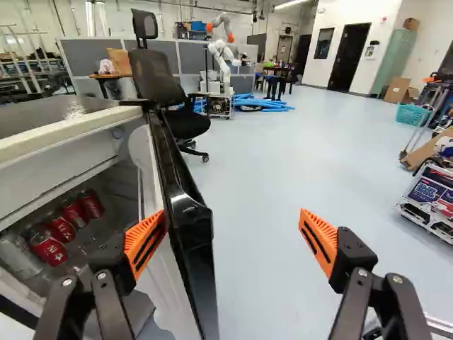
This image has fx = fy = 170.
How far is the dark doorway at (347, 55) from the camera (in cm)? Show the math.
Actual size ≈ 80.9 cm
Opposite edges: (337, 52), (359, 59)
Apparent size = √((359 − 337)² + (59 − 52)²) = 23 px
Depth = focal length × actual size / apparent size = 170 × 80.9 / 23 = 598.0 cm
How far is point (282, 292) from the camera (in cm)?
80.6
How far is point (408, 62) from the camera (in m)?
5.083
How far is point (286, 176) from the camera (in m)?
1.628
